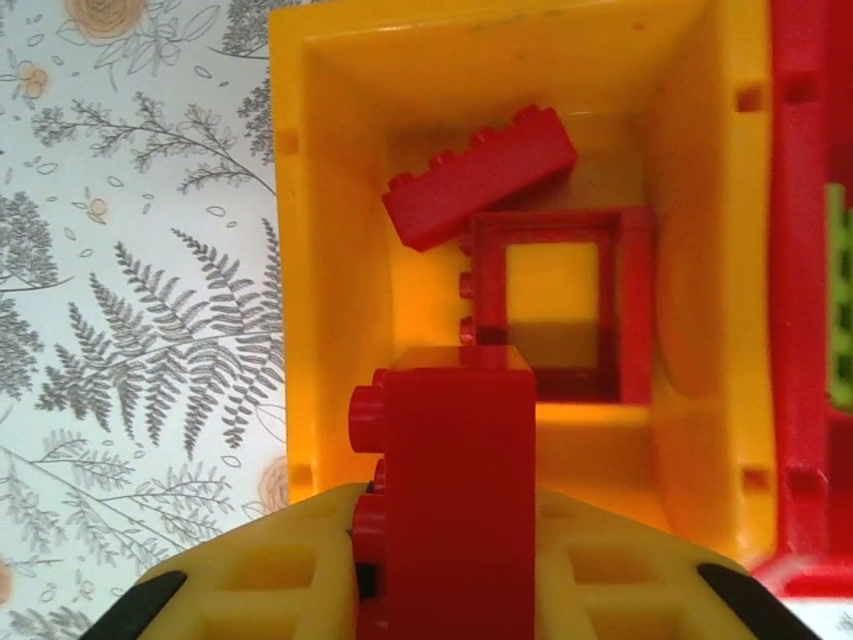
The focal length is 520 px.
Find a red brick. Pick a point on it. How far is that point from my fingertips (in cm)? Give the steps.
Where the fingertips would meet: at (441, 510), depth ≈ 9.4 cm
Red brick: at (451, 480), depth ≈ 6.1 cm
Ahead = object depth - fingertip depth = 6.1 - 9.4 = -3.3 cm
Right of the fingertips ≈ 0.1 cm
Down from the fingertips ≈ -1.5 cm
Total distance = √(ahead² + right² + down²) = √((-3.3)² + 0.1² + (-1.5)²) = 3.6 cm
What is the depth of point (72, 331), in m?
0.239
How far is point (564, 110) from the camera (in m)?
0.181
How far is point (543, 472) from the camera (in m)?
0.204
